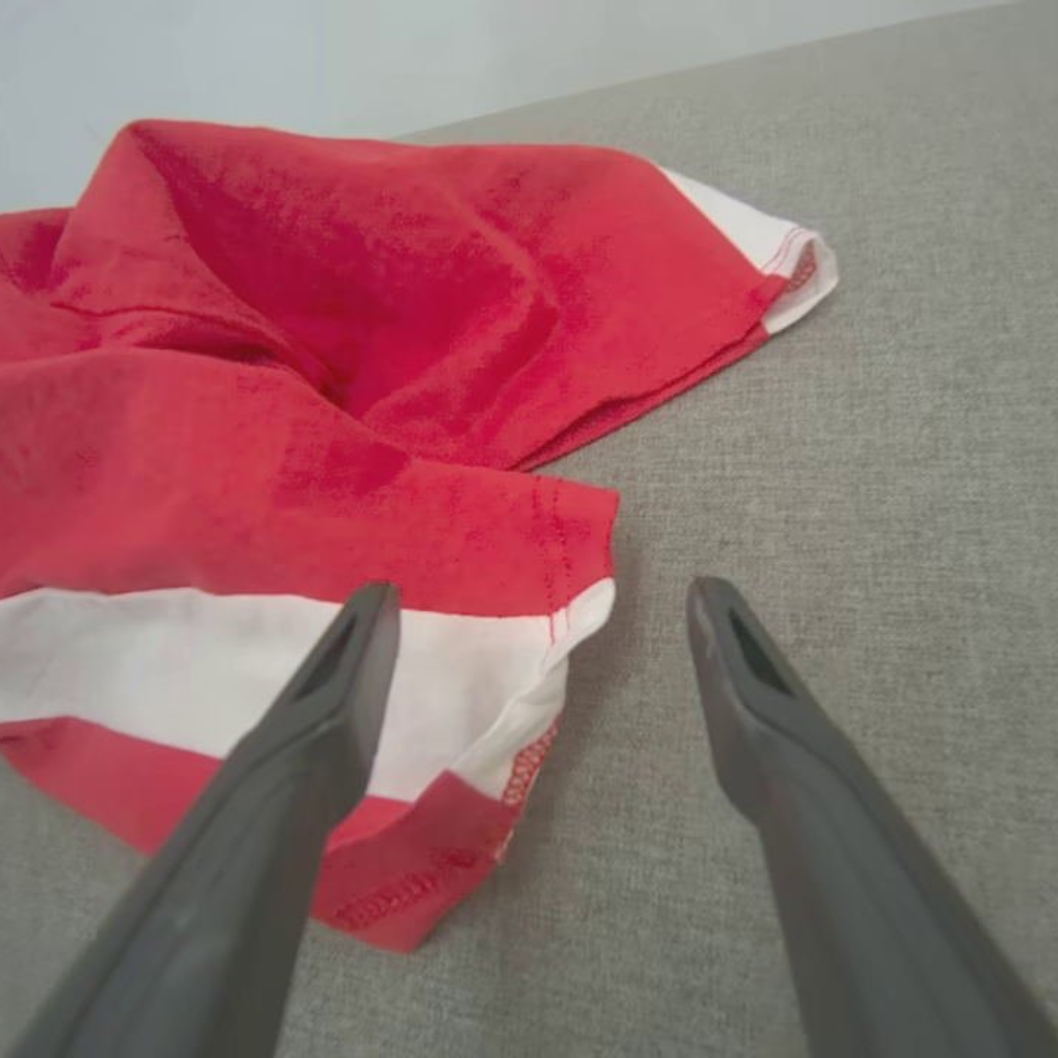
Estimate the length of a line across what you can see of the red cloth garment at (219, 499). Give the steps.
Real size ≈ 19.1 cm
Endpoints: (69, 803), (395, 145)
Size in the image = sqrt((395 - 69)^2 + (803 - 145)^2) = 734 px
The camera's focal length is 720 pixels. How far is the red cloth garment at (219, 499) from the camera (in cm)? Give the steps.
Depth = focal length * real size / size in the image = 720 * 19.1 / 734 = 18.7 cm
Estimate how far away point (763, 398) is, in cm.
17.6
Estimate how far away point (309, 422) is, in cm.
16.9
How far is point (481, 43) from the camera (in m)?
0.529
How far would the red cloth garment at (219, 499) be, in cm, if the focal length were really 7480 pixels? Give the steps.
Depth = focal length * real size / size in the image = 7480 * 19.1 / 734 = 194.6 cm
